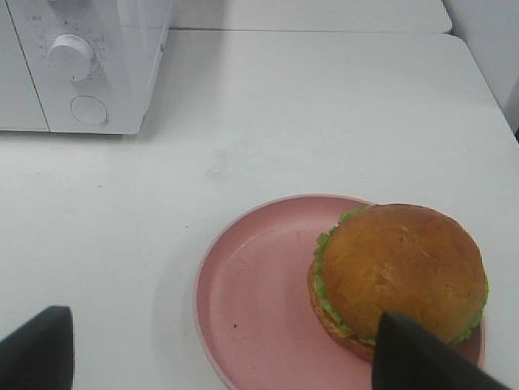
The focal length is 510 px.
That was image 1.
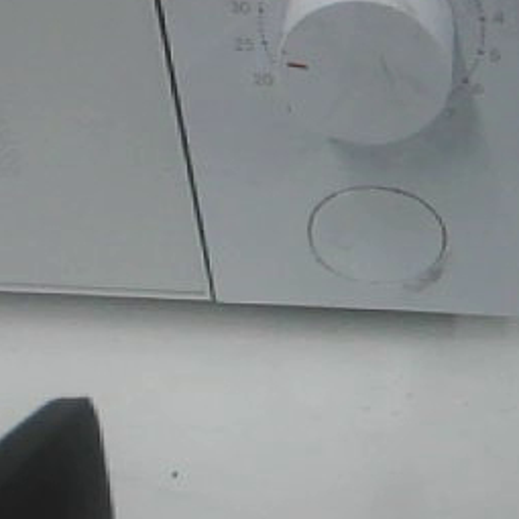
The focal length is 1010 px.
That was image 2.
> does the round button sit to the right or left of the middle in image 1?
Left.
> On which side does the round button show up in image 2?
Right.
